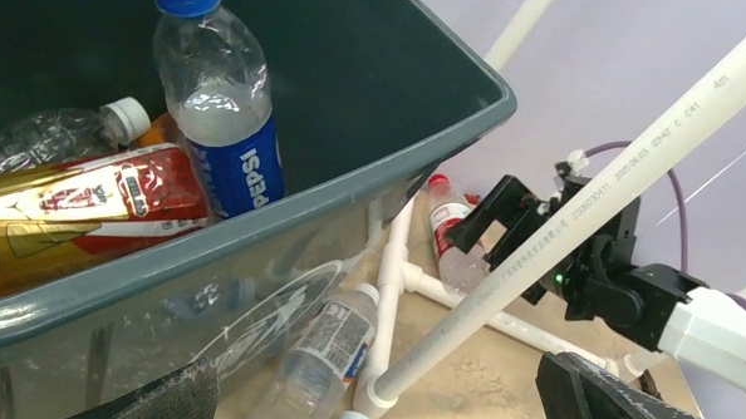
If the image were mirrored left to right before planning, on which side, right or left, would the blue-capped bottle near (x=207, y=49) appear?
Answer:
right
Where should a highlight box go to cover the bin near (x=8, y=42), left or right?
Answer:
left
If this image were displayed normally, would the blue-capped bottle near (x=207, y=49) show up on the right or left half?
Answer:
left
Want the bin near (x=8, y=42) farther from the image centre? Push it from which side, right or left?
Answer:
right
